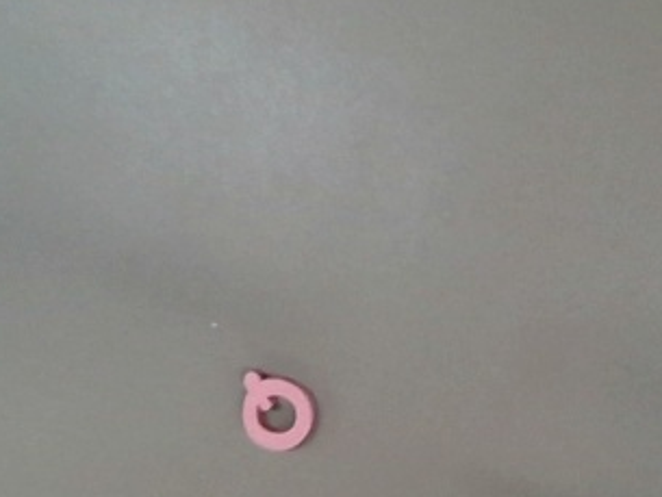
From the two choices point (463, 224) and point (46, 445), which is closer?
point (463, 224)

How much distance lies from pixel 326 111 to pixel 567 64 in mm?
106

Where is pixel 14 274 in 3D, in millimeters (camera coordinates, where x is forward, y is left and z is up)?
(417, 153, -13)

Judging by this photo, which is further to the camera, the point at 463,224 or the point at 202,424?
the point at 202,424

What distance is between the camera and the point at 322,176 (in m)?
0.381

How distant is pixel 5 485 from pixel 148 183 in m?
0.168

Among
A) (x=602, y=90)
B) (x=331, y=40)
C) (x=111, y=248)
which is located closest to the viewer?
(x=602, y=90)

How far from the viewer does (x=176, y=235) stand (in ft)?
1.303

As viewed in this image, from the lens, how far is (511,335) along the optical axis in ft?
1.189

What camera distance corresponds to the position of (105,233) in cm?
40.6

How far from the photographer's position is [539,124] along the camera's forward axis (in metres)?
0.359

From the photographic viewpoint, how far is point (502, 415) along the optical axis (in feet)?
1.192

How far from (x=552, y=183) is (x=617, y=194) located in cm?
2.8

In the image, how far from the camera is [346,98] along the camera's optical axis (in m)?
0.378

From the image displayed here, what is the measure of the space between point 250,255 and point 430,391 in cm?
10.3

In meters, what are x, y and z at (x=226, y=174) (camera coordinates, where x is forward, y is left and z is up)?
(0.391, 0.047, 0.033)

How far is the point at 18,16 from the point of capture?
0.414 meters
